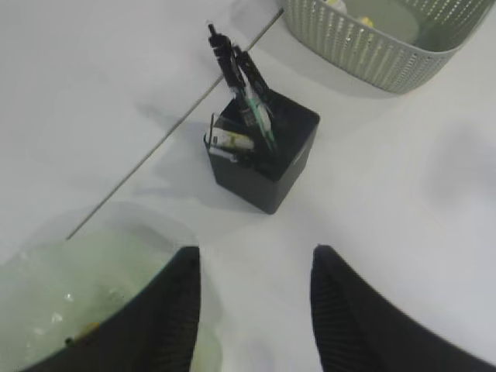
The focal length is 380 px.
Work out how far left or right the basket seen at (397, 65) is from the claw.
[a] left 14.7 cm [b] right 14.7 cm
[b]
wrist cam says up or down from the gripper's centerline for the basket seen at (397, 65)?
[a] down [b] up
[b]
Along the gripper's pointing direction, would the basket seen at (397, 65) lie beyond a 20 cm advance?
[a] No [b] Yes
[b]
